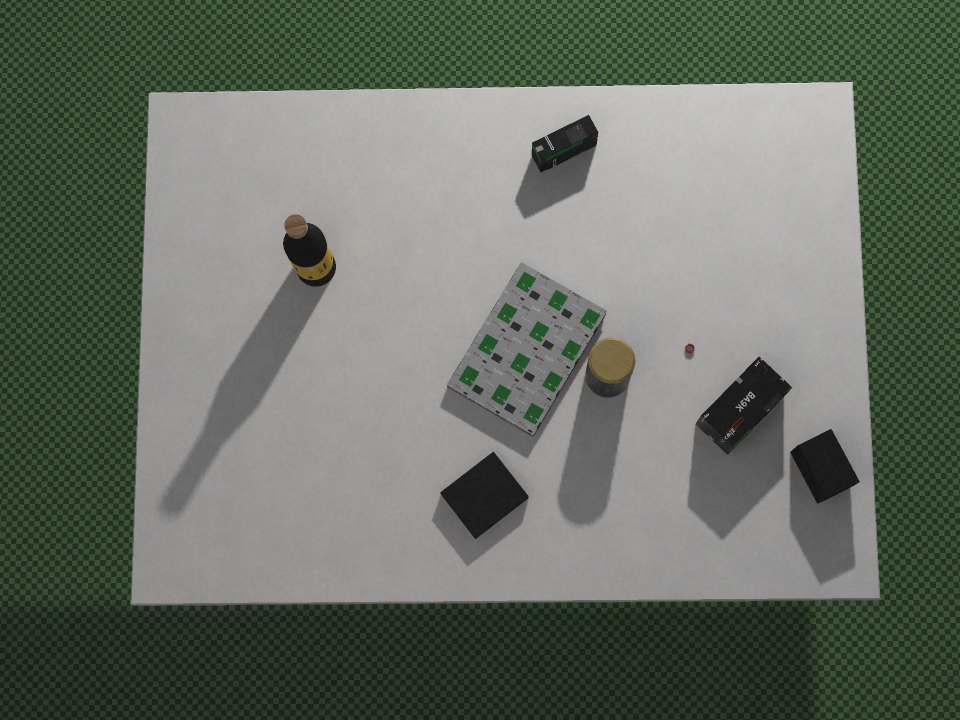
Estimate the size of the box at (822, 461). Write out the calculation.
Actual span ≈ 8.4 cm
Endpoints: (810, 439), (838, 492)
Span in the image = √((838 − 810)² + (492 − 439)²) = 60 px
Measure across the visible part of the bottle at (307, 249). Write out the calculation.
Actual span ≈ 5.8 cm
Endpoints: (289, 259), (325, 241)
Span in the image = √((325 − 289)² + (259 − 241)²) = 40 px
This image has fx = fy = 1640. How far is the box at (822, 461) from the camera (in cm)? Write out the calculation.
Depth = focal length × actual span / span in the image = 1640 × 8.4 / 60 = 229.6 cm
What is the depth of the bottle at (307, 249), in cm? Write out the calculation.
Depth = focal length × actual span / span in the image = 1640 × 5.8 / 40 = 237.8 cm
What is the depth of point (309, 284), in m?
2.448
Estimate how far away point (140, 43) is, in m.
3.423
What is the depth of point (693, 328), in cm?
242.9
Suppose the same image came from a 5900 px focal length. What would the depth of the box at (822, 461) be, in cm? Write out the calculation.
Depth = focal length × actual span / span in the image = 5900 × 8.4 / 60 = 826.0 cm
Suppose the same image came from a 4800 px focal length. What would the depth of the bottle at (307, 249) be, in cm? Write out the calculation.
Depth = focal length × actual span / span in the image = 4800 × 5.8 / 40 = 696.0 cm
